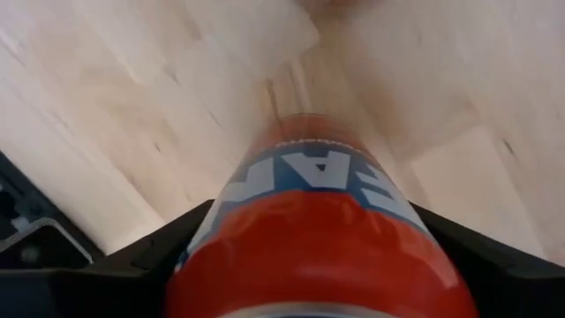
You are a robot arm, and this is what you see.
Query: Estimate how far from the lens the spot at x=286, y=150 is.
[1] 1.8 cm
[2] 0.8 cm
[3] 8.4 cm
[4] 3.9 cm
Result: 3
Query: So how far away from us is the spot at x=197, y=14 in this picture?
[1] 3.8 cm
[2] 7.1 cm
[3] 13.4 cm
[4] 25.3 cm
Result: 3
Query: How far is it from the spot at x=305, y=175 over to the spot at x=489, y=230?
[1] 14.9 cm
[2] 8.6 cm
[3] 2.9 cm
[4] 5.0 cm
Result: 1
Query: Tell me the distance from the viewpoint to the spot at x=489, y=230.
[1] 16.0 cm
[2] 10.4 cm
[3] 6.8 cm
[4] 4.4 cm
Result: 1
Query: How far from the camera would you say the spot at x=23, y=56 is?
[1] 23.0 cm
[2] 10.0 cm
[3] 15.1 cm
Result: 3
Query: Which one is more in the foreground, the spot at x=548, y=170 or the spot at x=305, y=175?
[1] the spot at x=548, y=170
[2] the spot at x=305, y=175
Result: 2
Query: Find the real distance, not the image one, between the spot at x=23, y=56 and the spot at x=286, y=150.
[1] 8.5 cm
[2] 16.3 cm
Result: 2
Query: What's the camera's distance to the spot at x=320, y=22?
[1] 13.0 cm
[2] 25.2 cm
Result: 1
